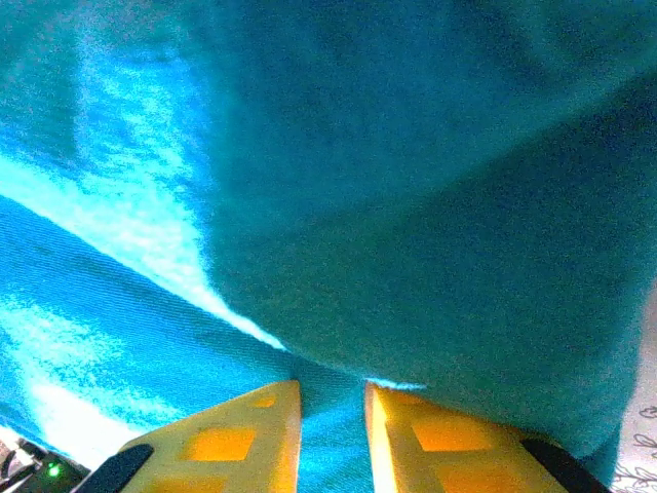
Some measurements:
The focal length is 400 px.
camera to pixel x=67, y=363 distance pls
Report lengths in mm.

113

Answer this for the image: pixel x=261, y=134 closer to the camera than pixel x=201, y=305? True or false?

true

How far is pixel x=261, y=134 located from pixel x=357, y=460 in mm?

81

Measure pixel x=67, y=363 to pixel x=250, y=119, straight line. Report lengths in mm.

98

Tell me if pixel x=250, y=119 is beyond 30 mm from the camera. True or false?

true

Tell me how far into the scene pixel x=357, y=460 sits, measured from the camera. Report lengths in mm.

98

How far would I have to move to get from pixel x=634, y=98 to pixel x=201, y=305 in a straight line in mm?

78

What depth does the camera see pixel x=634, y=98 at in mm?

46

